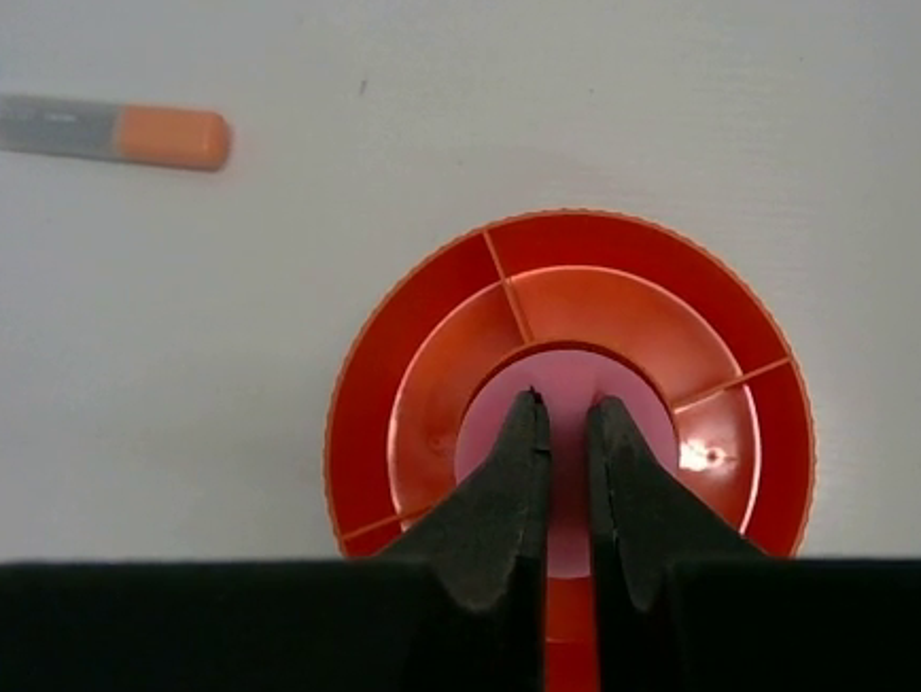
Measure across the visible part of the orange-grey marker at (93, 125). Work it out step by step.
Actual span ≈ 2.4 cm
Edges: (91, 157), (96, 102)
Span in pixels = √((96 − 91)² + (157 − 102)²) = 55 px
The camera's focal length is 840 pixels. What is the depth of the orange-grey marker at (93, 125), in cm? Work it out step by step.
Distance = focal length × actual span / span in pixels = 840 × 2.4 / 55 = 36.7 cm
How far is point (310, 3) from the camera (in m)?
0.382
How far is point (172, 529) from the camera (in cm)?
33.9
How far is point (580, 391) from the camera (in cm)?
14.8
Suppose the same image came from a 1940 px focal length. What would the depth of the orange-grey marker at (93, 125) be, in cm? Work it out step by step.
Distance = focal length × actual span / span in pixels = 1940 × 2.4 / 55 = 84.7 cm
